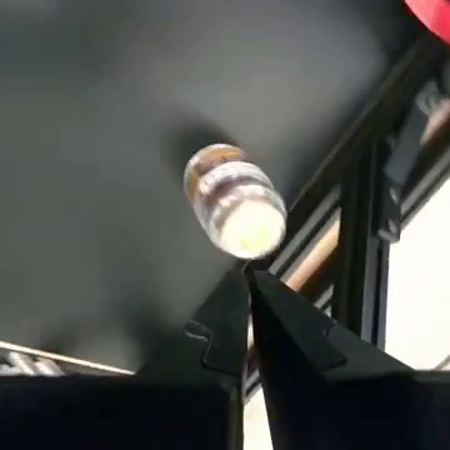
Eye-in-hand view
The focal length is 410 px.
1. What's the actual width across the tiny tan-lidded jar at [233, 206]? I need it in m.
0.042m
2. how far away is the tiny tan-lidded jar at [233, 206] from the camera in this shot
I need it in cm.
18.8cm
